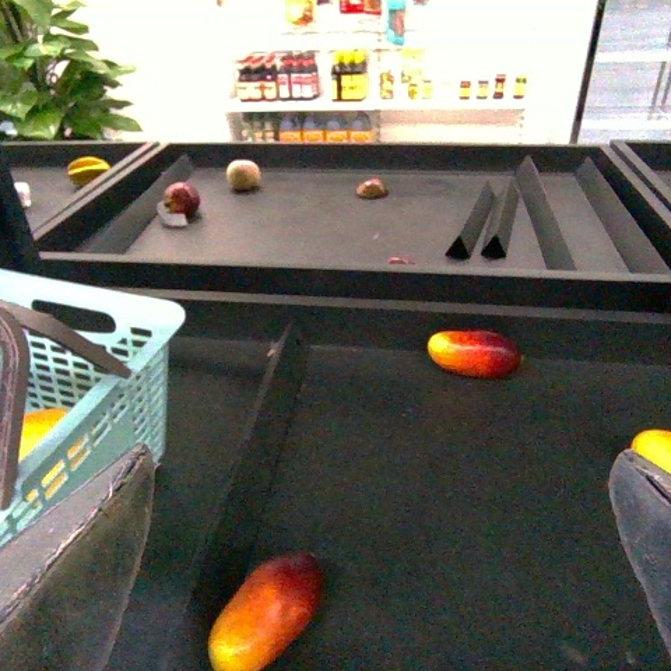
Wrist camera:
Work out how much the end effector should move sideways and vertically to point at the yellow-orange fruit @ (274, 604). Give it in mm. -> 59 mm left, 342 mm down.
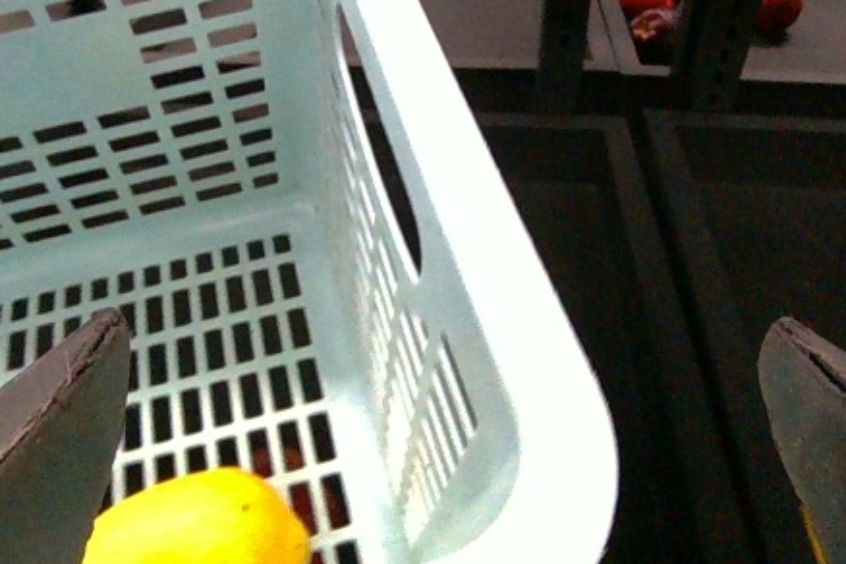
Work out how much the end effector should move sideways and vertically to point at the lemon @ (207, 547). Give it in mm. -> 64 mm left, 158 mm down.
